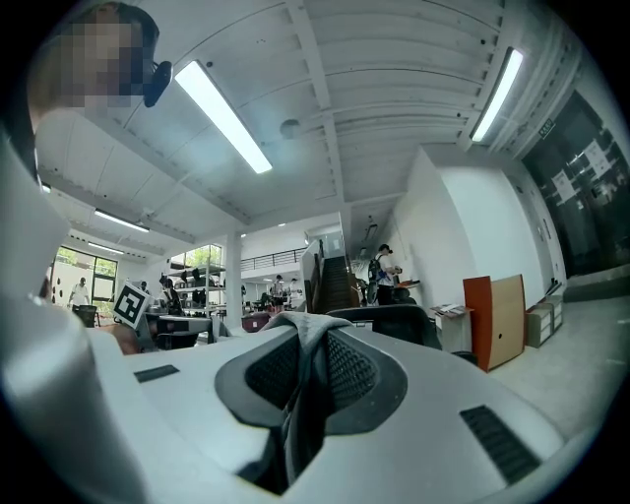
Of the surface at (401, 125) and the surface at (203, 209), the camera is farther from the surface at (203, 209).
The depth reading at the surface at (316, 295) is 5.22 meters.
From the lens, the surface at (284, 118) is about 1.25 meters away.
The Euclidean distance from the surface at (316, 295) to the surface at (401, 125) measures 5.11 meters.
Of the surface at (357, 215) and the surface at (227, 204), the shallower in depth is the surface at (227, 204).
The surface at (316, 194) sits 2.66 meters from the camera.
